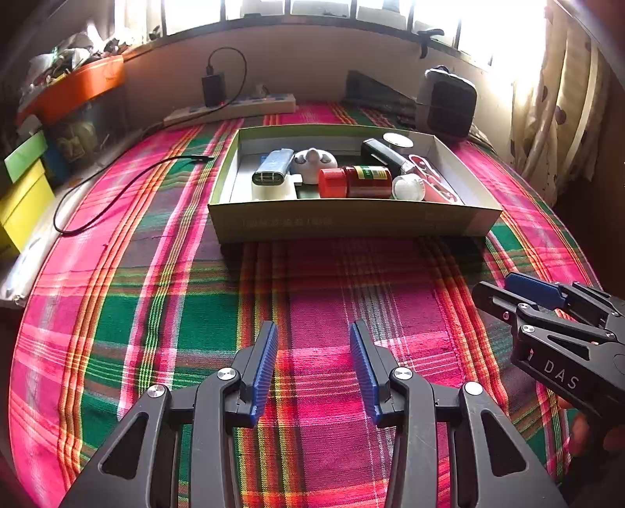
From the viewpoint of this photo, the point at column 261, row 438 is 9.3 centimetres away.
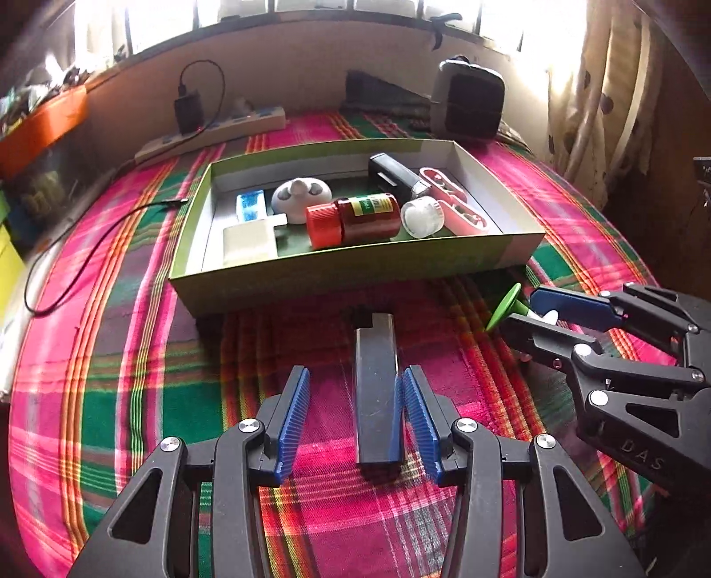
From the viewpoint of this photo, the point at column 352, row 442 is 11.2 centimetres away.
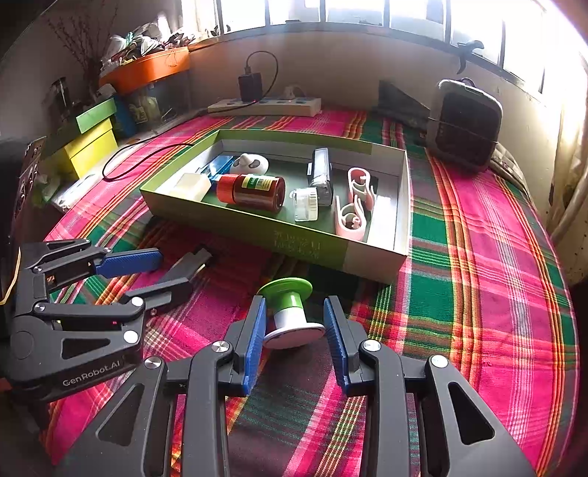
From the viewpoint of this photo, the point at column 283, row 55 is 41.6 centimetres away.
